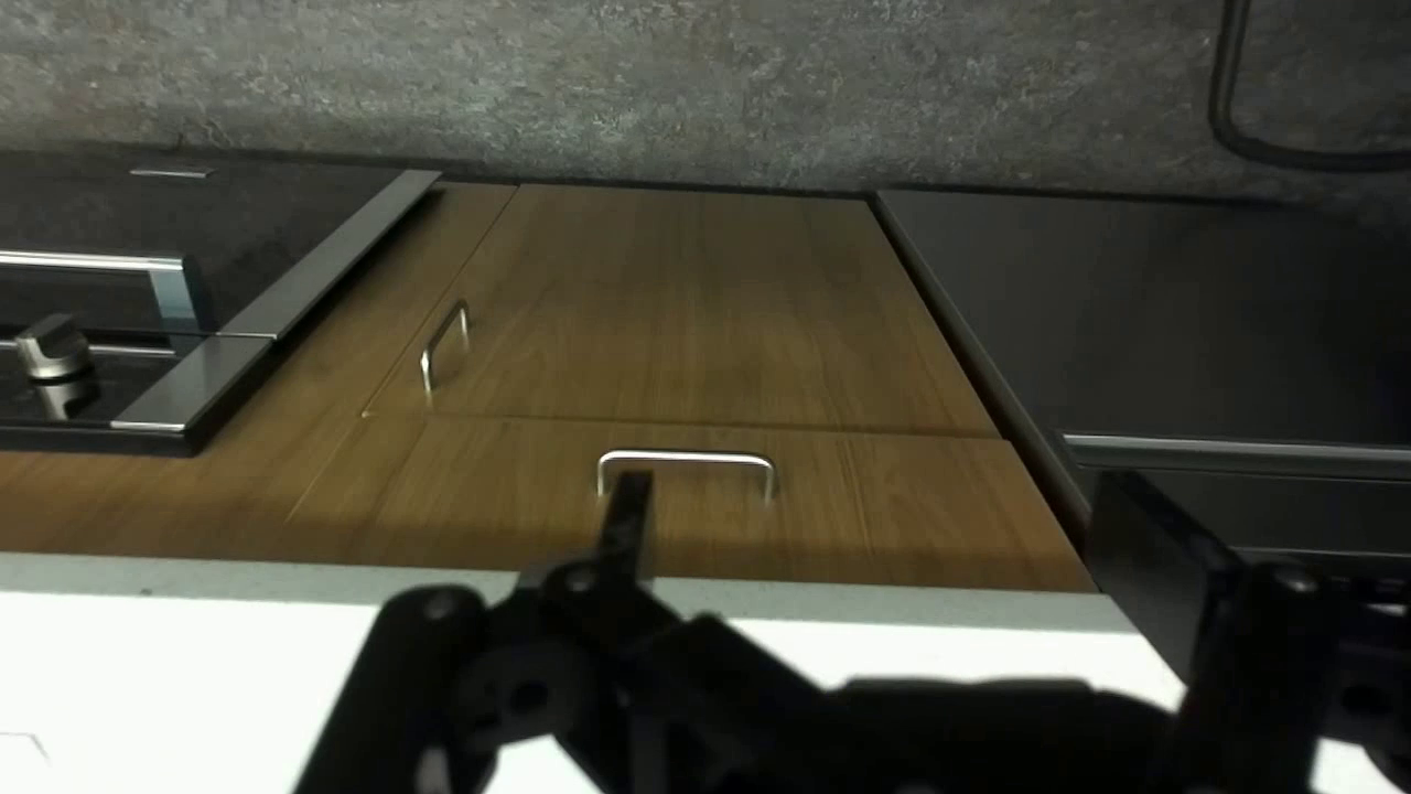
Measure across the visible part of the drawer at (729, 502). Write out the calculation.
True span ≈ 43.9 cm
Edge pixels: (313, 487), (1050, 515)
Span in the image = sqrt((1050 - 313)^2 + (515 - 487)^2) = 738 px
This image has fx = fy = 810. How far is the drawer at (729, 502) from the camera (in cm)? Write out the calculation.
Distance = focal length * true span / span in the image = 810 * 43.9 / 738 = 48.2 cm
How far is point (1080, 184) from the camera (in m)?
1.105
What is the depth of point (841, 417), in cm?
56.5
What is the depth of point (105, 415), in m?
0.508
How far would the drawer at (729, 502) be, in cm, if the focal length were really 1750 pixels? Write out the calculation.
Distance = focal length * true span / span in the image = 1750 * 43.9 / 738 = 104.1 cm
